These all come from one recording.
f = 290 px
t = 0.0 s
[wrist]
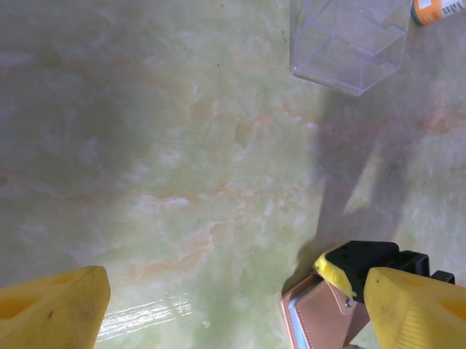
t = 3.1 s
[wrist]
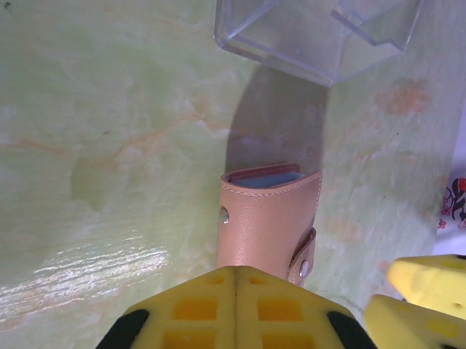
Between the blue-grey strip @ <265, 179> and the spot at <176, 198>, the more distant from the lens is the blue-grey strip @ <265, 179>.
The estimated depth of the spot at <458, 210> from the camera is five hundred ninety-three millimetres.
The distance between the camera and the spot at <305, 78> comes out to one hundred seventy-nine millimetres.
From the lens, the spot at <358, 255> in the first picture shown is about two hundred twenty-three millimetres away.
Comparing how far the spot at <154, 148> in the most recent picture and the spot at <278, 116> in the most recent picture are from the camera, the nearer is the spot at <154, 148> in the most recent picture.
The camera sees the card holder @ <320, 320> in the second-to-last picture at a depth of two hundred forty-five millimetres.
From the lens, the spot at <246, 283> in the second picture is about seventy-eight millimetres away.
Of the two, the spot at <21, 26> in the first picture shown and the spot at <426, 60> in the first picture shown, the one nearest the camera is the spot at <21, 26> in the first picture shown.
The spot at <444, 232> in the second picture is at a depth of six hundred thirteen millimetres.
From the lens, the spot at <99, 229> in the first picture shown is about one hundred seventy-one millimetres away.
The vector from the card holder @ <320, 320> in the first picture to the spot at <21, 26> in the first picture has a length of two hundred ninety-four millimetres.
